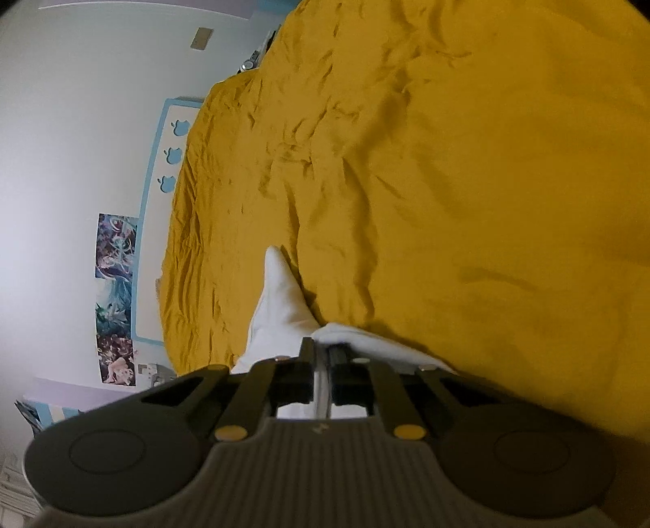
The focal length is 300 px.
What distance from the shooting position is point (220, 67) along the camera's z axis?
1.57 meters

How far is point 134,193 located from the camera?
1618 millimetres

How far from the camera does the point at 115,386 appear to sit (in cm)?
191.6

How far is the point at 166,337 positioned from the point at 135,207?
0.84 metres

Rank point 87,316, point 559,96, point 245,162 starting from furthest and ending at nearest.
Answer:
point 87,316
point 245,162
point 559,96

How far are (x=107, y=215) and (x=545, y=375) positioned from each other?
2.15 m

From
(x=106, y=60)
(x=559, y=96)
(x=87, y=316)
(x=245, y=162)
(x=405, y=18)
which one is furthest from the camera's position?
(x=87, y=316)

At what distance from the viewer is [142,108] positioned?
57.24 inches

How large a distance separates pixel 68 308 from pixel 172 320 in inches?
39.96

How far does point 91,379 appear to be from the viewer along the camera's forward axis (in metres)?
1.82

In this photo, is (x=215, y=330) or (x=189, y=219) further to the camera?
(x=189, y=219)

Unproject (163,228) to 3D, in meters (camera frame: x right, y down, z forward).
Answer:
(-1.022, -0.293, 1.726)

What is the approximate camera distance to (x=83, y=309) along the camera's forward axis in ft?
5.49

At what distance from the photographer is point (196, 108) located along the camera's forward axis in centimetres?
158.0

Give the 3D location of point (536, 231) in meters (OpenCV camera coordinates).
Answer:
(0.088, -0.018, 0.105)

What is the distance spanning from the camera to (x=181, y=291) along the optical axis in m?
1.46

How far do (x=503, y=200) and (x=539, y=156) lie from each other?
28 mm

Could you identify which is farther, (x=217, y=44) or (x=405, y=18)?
(x=217, y=44)

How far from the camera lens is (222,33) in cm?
148.3

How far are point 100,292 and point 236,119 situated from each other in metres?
1.50

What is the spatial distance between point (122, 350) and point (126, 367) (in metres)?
0.15

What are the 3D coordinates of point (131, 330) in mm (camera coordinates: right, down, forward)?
(-1383, 396, 1847)

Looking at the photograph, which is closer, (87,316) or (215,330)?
(215,330)
